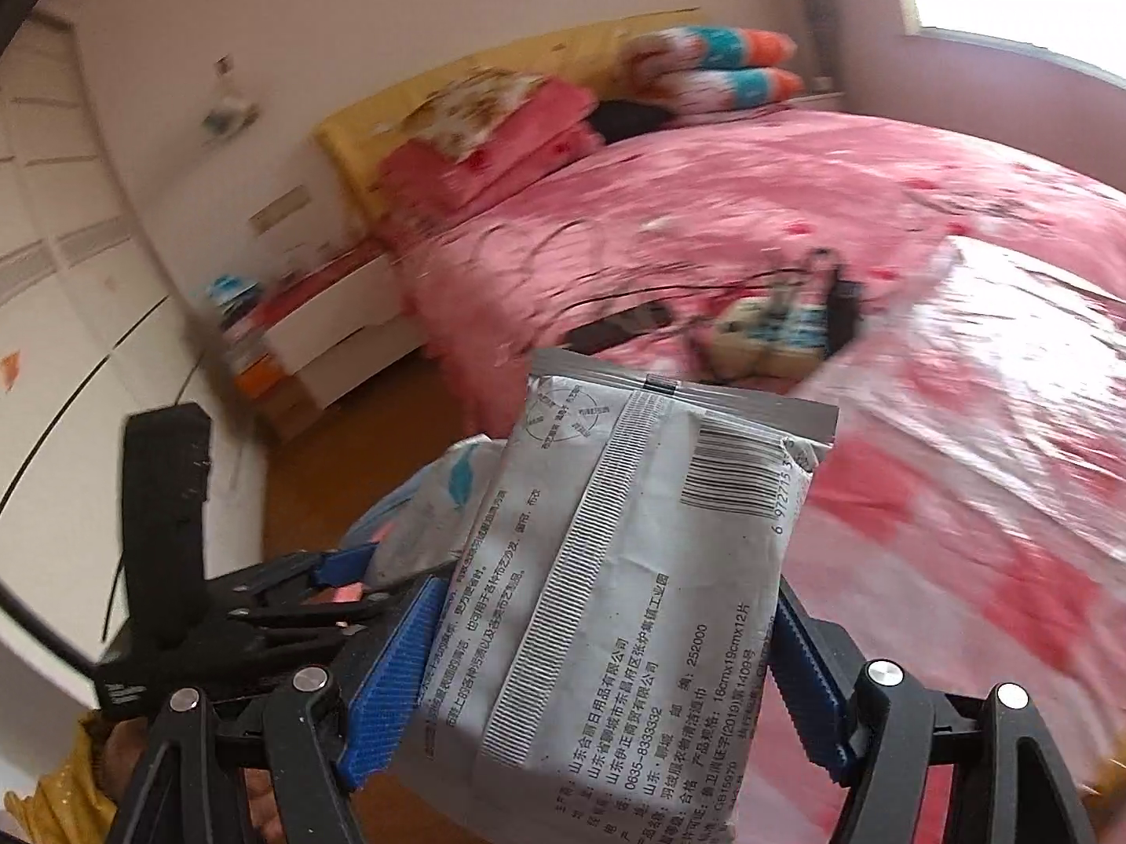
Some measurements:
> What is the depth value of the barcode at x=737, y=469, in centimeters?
approx. 12 centimeters
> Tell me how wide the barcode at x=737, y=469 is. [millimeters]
approx. 25 millimeters
